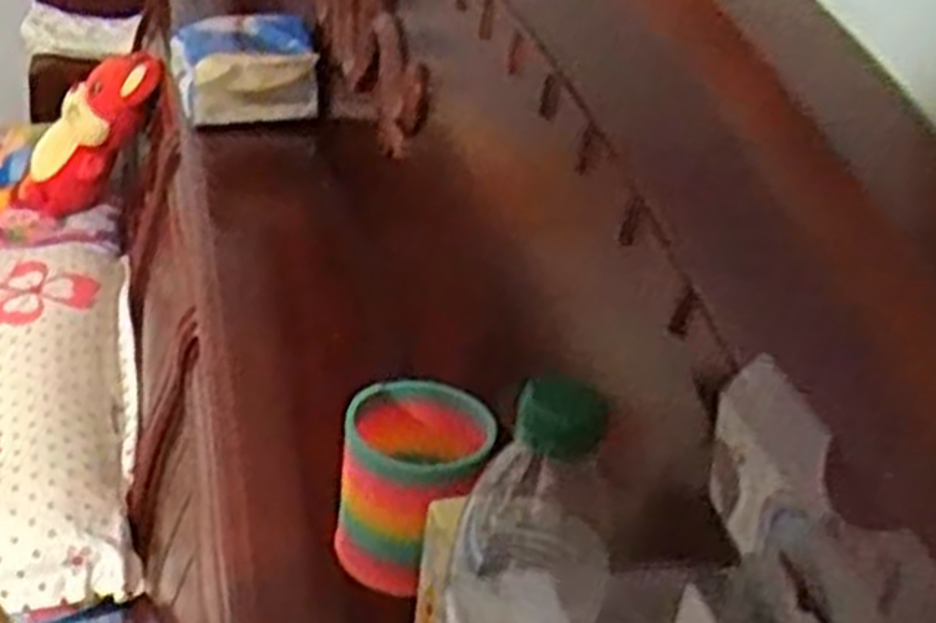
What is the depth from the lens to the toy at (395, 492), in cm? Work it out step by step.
Edges: (410, 378), (410, 598)
Physical size parallel to the image plane ≈ 12.4 cm
Size in pixels = 598 − 378 = 220 px
Focal length ≈ 1170 px
Distance = focal length × physical size ÷ size in pixels = 1170 × 12.4 ÷ 220 = 65.9 cm
